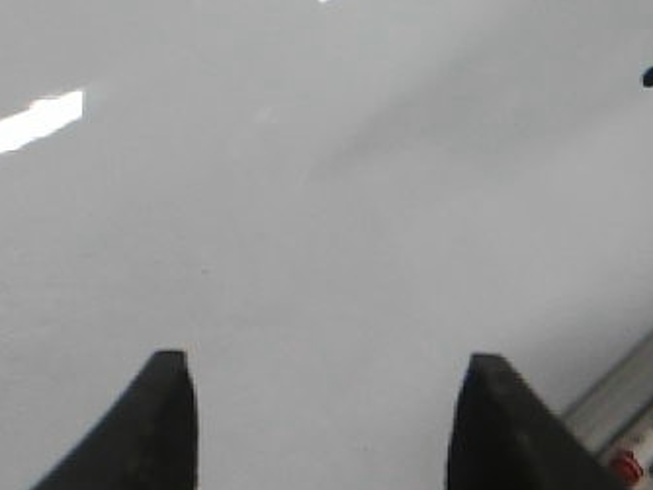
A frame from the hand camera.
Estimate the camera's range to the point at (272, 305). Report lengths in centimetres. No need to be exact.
around 28cm

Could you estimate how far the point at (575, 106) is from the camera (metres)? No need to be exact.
around 0.36m

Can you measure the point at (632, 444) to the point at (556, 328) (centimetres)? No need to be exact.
around 21cm

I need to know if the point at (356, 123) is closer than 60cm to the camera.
yes

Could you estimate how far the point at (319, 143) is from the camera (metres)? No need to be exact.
around 0.30m

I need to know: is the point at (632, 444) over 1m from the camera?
no

